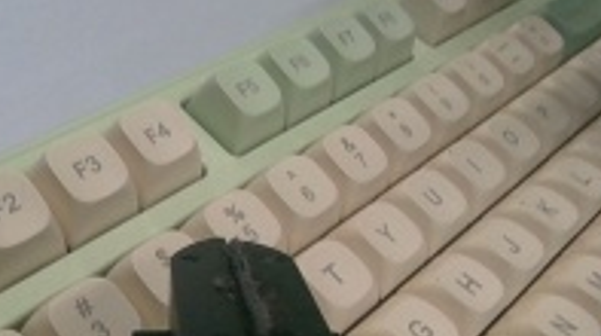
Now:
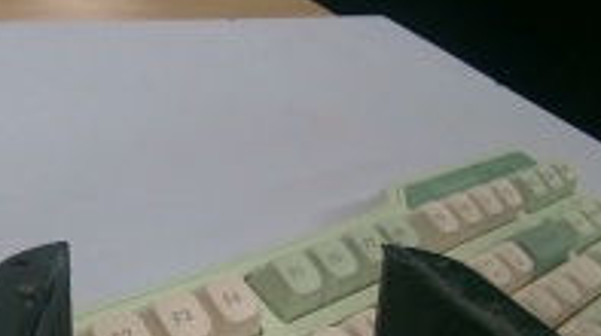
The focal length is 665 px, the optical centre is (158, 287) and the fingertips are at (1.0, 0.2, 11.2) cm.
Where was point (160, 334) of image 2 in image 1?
[55, 195]
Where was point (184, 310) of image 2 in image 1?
[90, 158]
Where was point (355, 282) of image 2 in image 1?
[328, 93]
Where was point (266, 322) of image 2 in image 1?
[210, 158]
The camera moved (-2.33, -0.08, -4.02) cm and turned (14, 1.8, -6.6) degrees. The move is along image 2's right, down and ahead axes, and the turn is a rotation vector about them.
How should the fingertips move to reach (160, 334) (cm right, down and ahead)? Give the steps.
In image 1: (55, 195)
Lens distortion: small
Without the rotation = (55, 195) rotated by (-14, -1.8, 6.6) degrees = (36, 345)
Shift in x = 36 - 160 = -124 px
Pixels from centre = 36 - 158 = -122 px
Depth = (focal length · move right - pixels from centre · move ahead) / shift = (665 · (-2.33) - (-122) · (-4.02)) / (-124) = (-1549.45 - 490.44) / (-124) = -2039.89 / (-124) = 16.5 cm
Right of the camera = (x - centre x) · depth / focal length = (160 - 158) · 16.5 / 665 = 0.0 cm
Down from the camera = (y - centre y) · depth / focal length = (334 - 287) · 16.5 / 665 = 1.2 cm
Offset = (right, down, depth) - fingertips = (0.0, 1.2, 16.5) - (1.0, 0.2, 11.2) = (-1.0, 1.0, 5.3) cm
If I closed now, would that point be between the fingertips? no
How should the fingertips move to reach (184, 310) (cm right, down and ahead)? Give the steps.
In image 1: (90, 158)
Lens distortion: small
Without the rotation = (90, 158) rotated by (-14, -1.8, 6.6) degrees = (76, 314)
Shift in x = 76 - 184 = -108 px
Pixels from centre = 76 - 158 = -82 px
Depth = (focal length · move right - pixels from centre · move ahead) / shift = (665 · (-2.33) - (-82) · (-4.02)) / (-108) = (-1549.45 - 329.64) / (-108) = -1879.09 / (-108) = 17.4 cm
Right of the camera = (x - centre x) · depth / focal length = (184 - 158) · 17.4 / 665 = 0.7 cm
Down from the camera = (y - centre y) · depth / focal length = (310 - 287) · 17.4 / 665 = 0.6 cm
Offset = (right, down, depth) - fingertips = (0.7, 0.6, 17.4) - (1.0, 0.2, 11.2) = (-0.3, 0.4, 6.2) cm
If I closed now, would that point be between the fingertips? no
